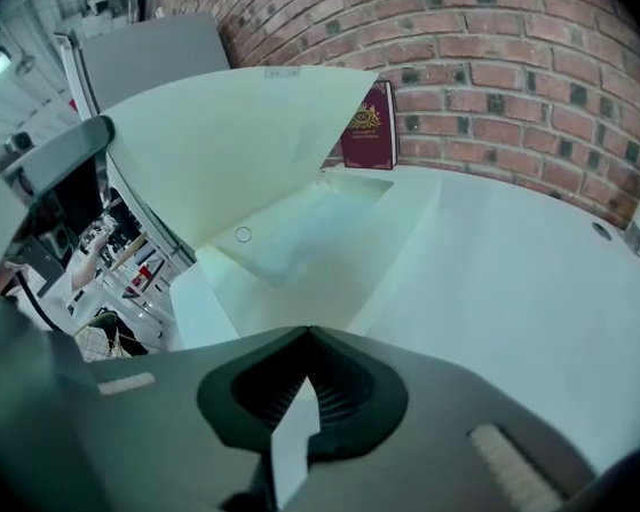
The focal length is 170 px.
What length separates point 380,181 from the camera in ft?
0.85

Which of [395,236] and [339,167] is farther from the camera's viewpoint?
[339,167]

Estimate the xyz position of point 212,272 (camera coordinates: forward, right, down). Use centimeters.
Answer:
(17.4, -12.1, 2.0)

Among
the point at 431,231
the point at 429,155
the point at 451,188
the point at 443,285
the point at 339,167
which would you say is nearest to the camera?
the point at 443,285

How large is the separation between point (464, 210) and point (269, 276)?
1.102 feet

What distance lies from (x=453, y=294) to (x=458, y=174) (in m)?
0.34

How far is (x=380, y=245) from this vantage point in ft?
0.51

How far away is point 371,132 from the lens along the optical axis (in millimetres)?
359

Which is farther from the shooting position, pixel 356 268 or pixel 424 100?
pixel 424 100

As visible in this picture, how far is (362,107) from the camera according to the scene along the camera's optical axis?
1.065 ft

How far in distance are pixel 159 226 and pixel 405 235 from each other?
0.65 meters

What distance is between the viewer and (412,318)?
15.8cm

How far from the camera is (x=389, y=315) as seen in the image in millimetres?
166

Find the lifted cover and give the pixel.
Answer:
[226,140]

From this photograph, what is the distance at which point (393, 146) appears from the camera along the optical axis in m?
0.36

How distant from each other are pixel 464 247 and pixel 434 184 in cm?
9.5

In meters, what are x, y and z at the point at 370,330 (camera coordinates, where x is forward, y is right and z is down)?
(0.160, 0.049, 0.073)

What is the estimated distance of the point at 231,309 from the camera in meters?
0.13
